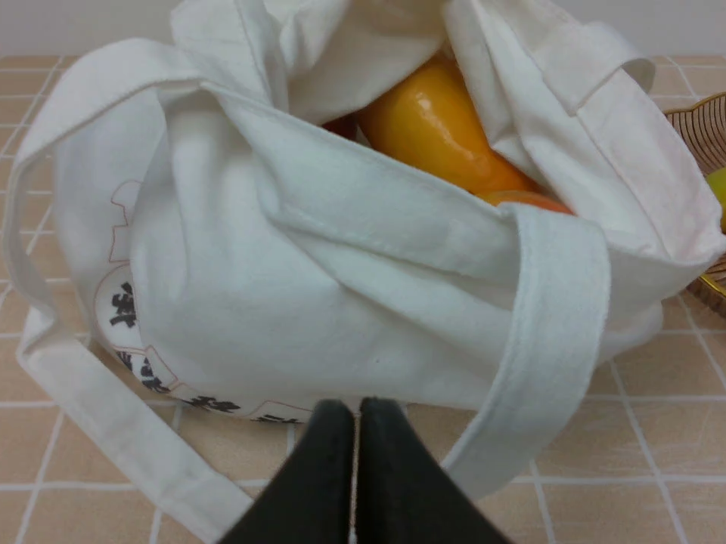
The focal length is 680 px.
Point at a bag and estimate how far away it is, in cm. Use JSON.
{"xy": [280, 273], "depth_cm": 23.2}
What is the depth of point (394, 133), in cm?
35.1
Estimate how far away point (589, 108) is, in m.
0.29
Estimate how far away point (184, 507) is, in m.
0.29
